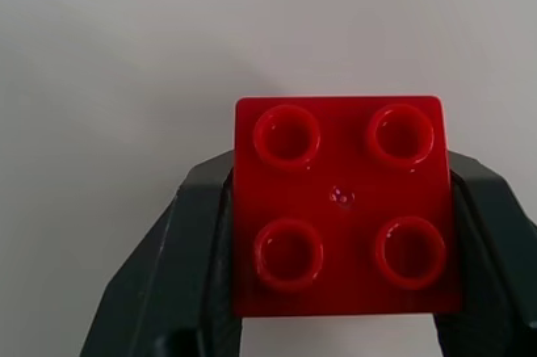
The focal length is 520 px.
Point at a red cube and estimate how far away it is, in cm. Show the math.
Position in the image: (343, 193)
Endpoints: (233, 207), (450, 203)
Apparent size = √((450 − 233)² + (207 − 203)²) = 217 px
Physical size ≈ 3.2 cm
Depth = focal length × physical size / apparent size = 520 × 3.2 / 217 = 7.7 cm
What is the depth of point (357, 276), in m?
0.072
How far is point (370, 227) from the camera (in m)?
0.074
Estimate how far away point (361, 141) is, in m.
0.078
